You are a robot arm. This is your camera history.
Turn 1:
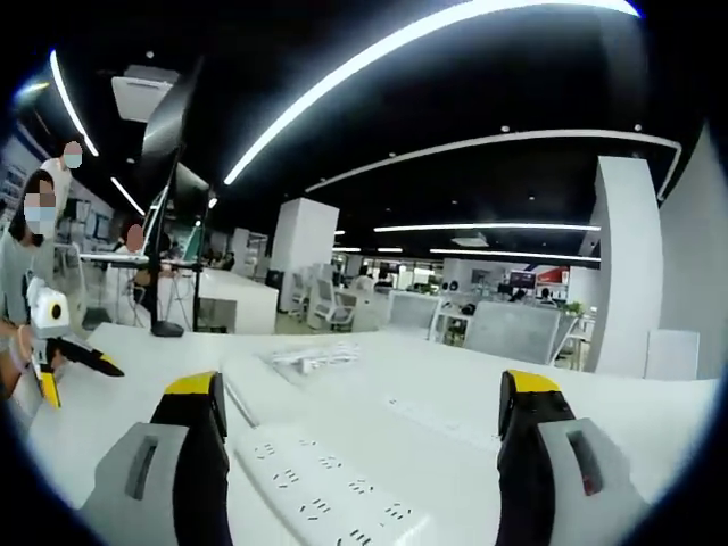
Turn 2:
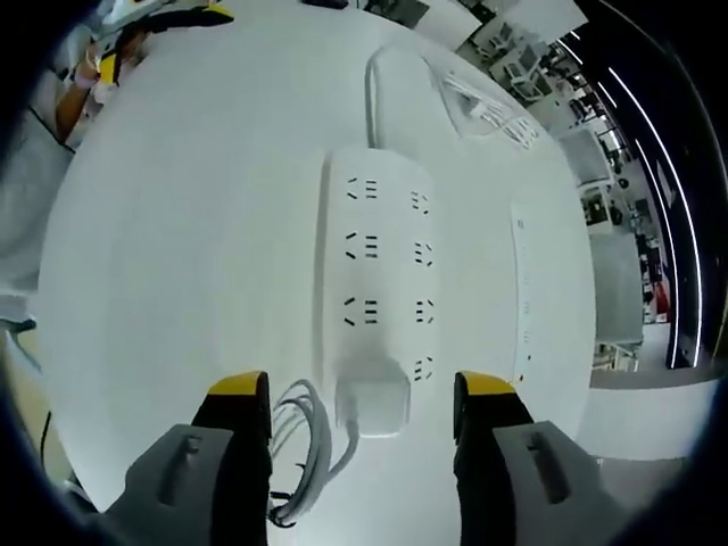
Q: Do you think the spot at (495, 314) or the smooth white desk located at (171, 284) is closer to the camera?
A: smooth white desk located at (171, 284)
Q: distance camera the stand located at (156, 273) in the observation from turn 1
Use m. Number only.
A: 0.67
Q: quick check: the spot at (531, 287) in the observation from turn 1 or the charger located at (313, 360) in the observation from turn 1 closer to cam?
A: charger located at (313, 360) in the observation from turn 1
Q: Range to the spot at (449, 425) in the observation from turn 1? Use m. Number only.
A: 0.31
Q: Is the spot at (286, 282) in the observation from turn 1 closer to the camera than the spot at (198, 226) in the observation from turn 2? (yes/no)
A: No
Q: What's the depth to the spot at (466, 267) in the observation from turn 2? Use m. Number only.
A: 0.23
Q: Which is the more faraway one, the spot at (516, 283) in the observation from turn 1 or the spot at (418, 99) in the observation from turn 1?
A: spot at (516, 283) in the observation from turn 1
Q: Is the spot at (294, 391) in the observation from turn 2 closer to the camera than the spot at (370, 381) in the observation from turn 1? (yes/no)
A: Yes
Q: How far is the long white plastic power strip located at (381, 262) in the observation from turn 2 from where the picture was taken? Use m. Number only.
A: 0.16
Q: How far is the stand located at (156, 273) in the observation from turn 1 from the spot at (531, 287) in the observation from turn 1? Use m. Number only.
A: 4.57
